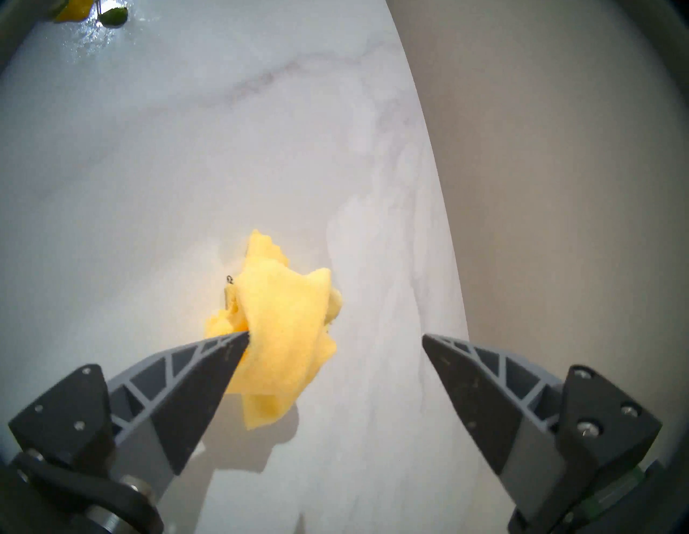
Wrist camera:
[request] Pixel (366, 148) or pixel (225, 34): which one is farther away from the camera?
[reply] Pixel (366, 148)
[request] Give me the range from the camera to pixel (472, 171).
[reply] About 0.755 meters
[request] I'd like the distance from the camera to pixel (177, 503).
[reply] About 0.123 meters
[request] What's farther from the viewpoint: pixel (218, 33) or pixel (558, 241)?
[reply] Pixel (558, 241)
[request] Distance from pixel (472, 171) to pixel (177, 503)?
[reply] About 0.911 meters
[request] Can you estimate how far pixel (558, 241) is from pixel (225, 34)?
[reply] About 0.879 meters
